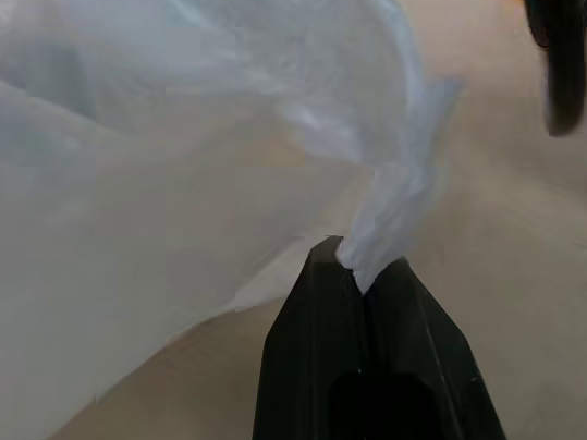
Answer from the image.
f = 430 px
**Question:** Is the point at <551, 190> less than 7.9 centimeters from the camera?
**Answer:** no

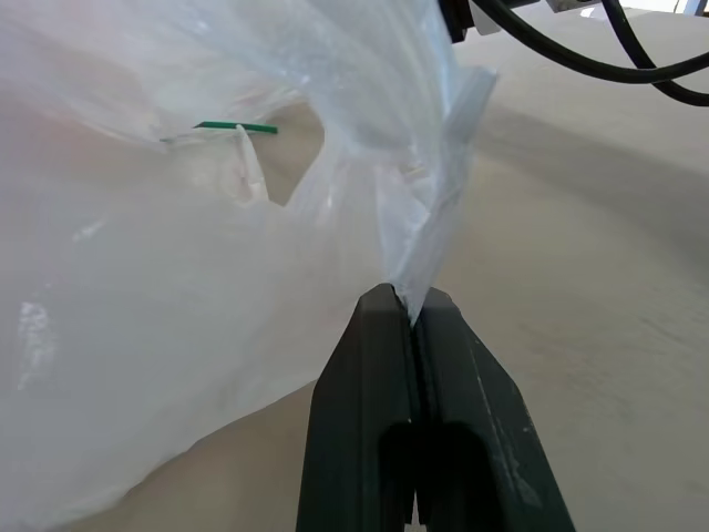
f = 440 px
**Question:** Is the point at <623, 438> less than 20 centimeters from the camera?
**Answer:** yes

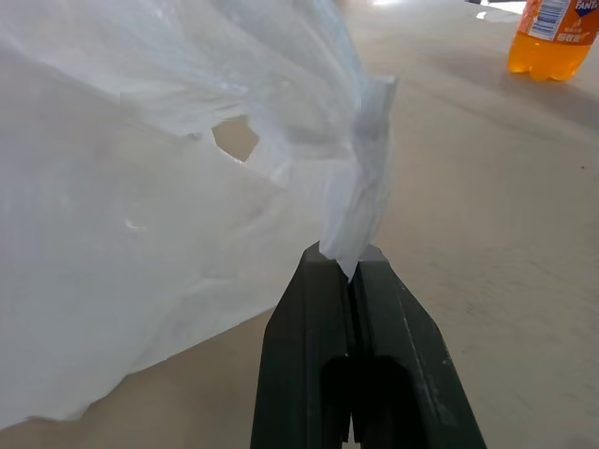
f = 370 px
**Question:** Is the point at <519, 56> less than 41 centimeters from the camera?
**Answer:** yes

